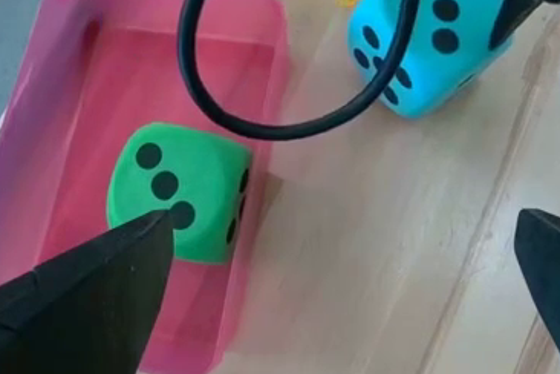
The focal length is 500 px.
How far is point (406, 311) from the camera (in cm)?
34.4
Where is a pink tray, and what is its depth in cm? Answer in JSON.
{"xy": [100, 83], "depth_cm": 41.6}
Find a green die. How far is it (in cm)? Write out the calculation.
Position in the image: (181, 167)
Edge pixels: (113, 172), (242, 209)
Span in the image = √((242 - 113)² + (209 - 172)²) = 134 px
Physical span ≈ 8.3 cm
Distance from the camera = focal length × physical span / span in the image = 500 × 8.3 / 134 = 31.0 cm
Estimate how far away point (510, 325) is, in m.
0.333
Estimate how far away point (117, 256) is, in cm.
8.1
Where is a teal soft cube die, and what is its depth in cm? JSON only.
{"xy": [449, 54], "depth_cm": 30.0}
